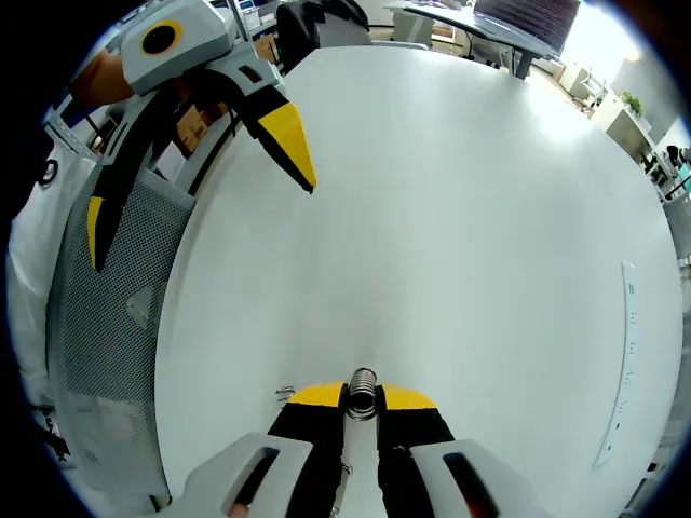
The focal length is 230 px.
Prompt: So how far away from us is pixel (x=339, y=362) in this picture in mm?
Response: approximately 159 millimetres

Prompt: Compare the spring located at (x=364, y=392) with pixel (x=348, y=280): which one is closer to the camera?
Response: the spring located at (x=364, y=392)

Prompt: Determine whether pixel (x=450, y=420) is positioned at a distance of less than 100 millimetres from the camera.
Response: nope

